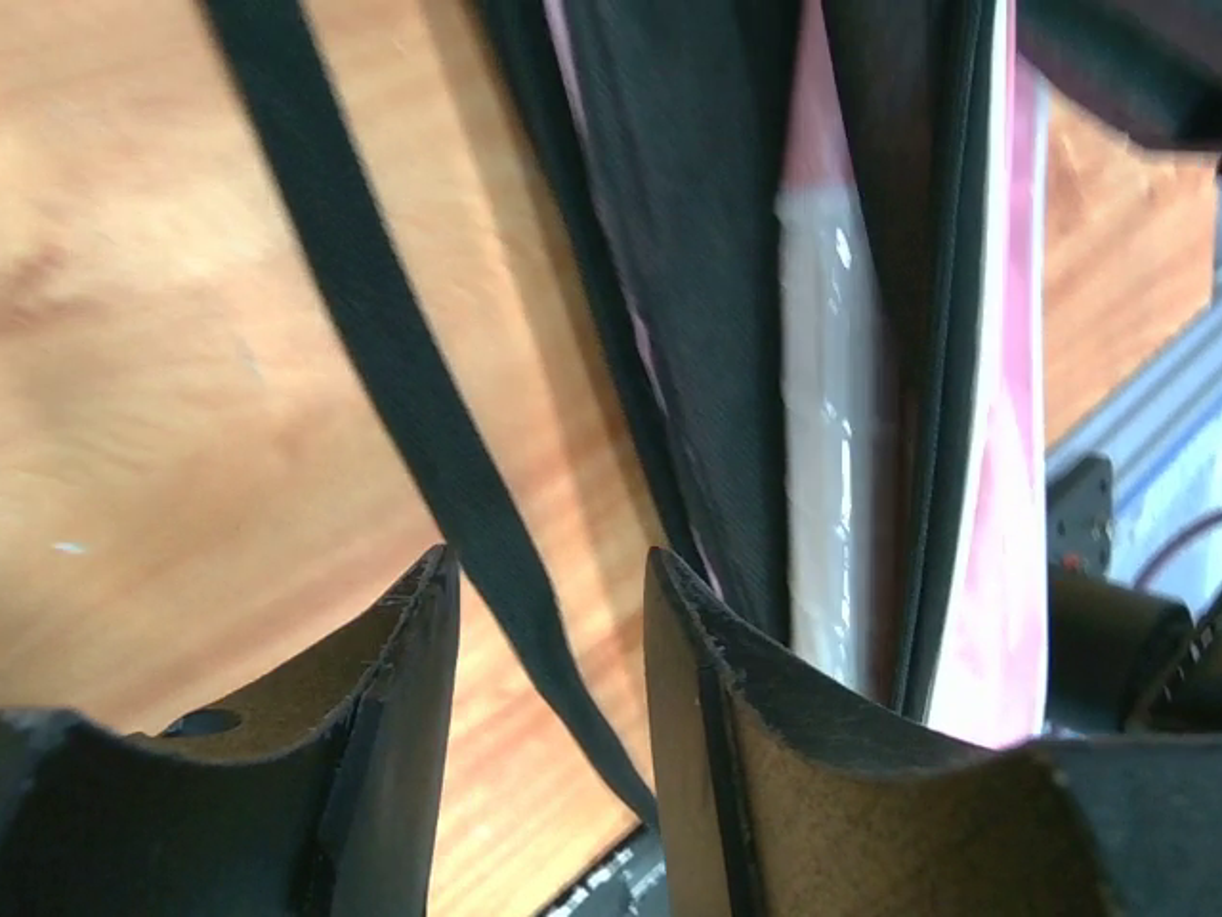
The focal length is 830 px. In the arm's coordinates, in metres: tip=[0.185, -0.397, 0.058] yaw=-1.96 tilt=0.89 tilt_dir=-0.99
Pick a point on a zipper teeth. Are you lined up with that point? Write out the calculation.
Zipper teeth: at (917, 663)
Going straight down, the gripper lands at: (427, 507)
Gap right in the picture ≈ 0.107 m
Gap up in the picture ≈ -0.043 m
Picture right, in the arm's axes = (cos(yaw), sin(yaw)) = (cos(-1.96), sin(-1.96)) = (-0.379, -0.925)
Picture up, in the arm's axes = (-sin(yaw), cos(yaw)) = (0.925, -0.379)
Move = gap right × picture right + gap up × picture up = 0.107 × (-0.379, -0.925) + (-0.043) × (0.925, -0.379) = (-0.080, -0.083) m
Target = tip + move = (0.185, -0.397) + (-0.080, -0.083) = (0.105, -0.480) m
Length of the move = √((-0.080)² + (-0.083)²) = 0.115 m
Lined up (within 0.02 m)? 0.115 ≥ 0.02, so no
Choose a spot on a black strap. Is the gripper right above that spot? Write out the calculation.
Black strap: at (266, 39)
Going straight down, the gripper lands at: (427, 507)
Gap right in the picture ≈ -0.033 m
Gap up in the picture ≈ 0.092 m
Picture right, in the arm's axes = (cos(yaw), sin(yaw)) = (cos(-1.96), sin(-1.96)) = (-0.379, -0.925)
Picture up, in the arm's axes = (-sin(yaw), cos(yaw)) = (0.925, -0.379)
Move = gap right × picture right + gap up × picture up = -0.033 × (-0.379, -0.925) + 0.092 × (0.925, -0.379) = (0.098, -0.004) m
Target = tip + move = (0.185, -0.397) + (0.098, -0.004) = (0.283, -0.401) m
Length of the move = √(0.098² + (-0.004)²) = 0.098 m
Lined up (within 0.02 m)? 0.098 ≥ 0.02, so no
